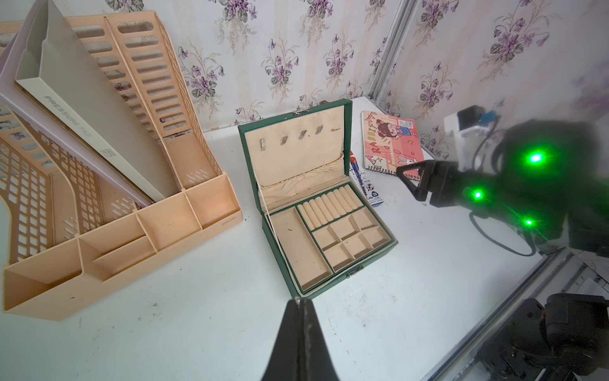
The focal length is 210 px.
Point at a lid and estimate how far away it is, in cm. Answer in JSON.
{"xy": [297, 146], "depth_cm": 43.0}
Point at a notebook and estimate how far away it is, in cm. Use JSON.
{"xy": [392, 144], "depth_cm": 69.6}
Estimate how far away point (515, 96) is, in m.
0.56
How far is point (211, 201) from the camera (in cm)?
46.0
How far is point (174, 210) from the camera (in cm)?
41.1
